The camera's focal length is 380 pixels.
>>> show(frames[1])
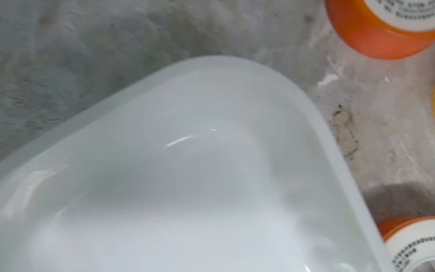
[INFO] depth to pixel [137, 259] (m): 0.200
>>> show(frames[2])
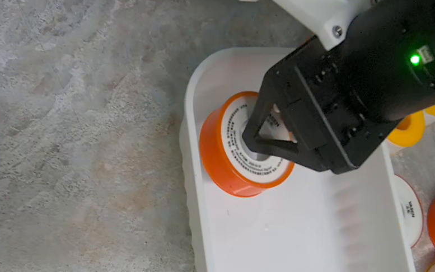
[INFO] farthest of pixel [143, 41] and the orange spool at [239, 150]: pixel [143, 41]
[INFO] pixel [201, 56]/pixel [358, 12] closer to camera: pixel [358, 12]
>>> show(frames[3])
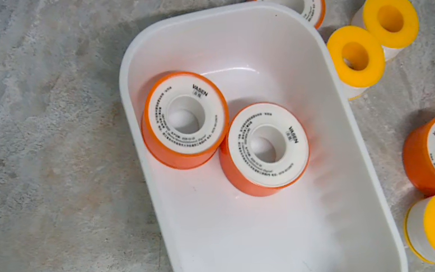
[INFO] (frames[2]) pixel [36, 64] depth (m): 0.314
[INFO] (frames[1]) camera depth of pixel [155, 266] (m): 0.200
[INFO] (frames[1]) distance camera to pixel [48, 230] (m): 0.201
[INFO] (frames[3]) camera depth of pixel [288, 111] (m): 0.332
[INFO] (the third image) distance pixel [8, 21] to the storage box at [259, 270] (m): 0.291
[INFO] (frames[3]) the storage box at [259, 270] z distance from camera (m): 0.305
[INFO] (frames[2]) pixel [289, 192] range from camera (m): 0.346
